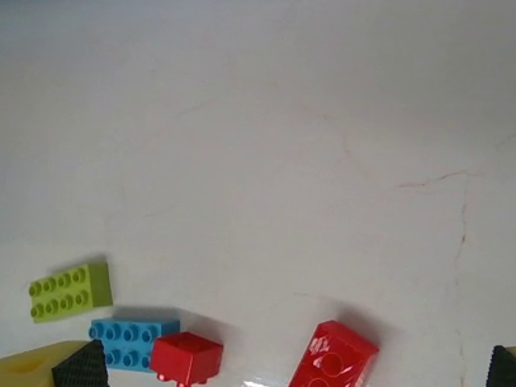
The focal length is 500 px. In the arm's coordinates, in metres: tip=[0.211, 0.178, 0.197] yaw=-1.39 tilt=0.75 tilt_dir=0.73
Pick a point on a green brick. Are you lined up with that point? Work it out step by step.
Green brick: at (69, 293)
Where the gripper would land if it went straight down: (452, 302)
Gap right in the image ≈ -0.266 m
Gap up in the image ≈ -0.002 m
Image right, in the arm's axes = (cos(yaw), sin(yaw)) = (cos(-1.39), sin(-1.39)) = (0.180, -0.984)
Image up, in the arm's axes = (-sin(yaw), cos(yaw)) = (0.984, 0.180)
Move = gap right * image right + gap up * image up = -0.266 * (0.180, -0.984) + (-0.002) * (0.984, 0.180) = (-0.050, 0.261) m
Goal = tip + move = (0.211, 0.178) + (-0.050, 0.261) = (0.161, 0.439) m
Length of the move = sqrt((-0.050)^2 + 0.261^2) = 0.266 m
Lined up (within 0.02 m)? 0.266 >= 0.02, so no
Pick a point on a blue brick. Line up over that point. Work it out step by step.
Blue brick: at (128, 340)
Where the gripper would land if it went straight down: (452, 302)
Gap right in the image ≈ -0.203 m
Gap up in the image ≈ -0.030 m
Image right, in the arm's axes = (cos(yaw), sin(yaw)) = (cos(-1.39), sin(-1.39)) = (0.180, -0.984)
Image up, in the arm's axes = (-sin(yaw), cos(yaw)) = (0.984, 0.180)
Move = gap right * image right + gap up * image up = -0.203 * (0.180, -0.984) + (-0.030) * (0.984, 0.180) = (-0.066, 0.194) m
Goal = tip + move = (0.211, 0.178) + (-0.066, 0.194) = (0.145, 0.372) m
Length of the move = sqrt((-0.066)^2 + 0.194^2) = 0.205 m
Lined up before moving (within 0.02 m)? 0.205 >= 0.02, so no
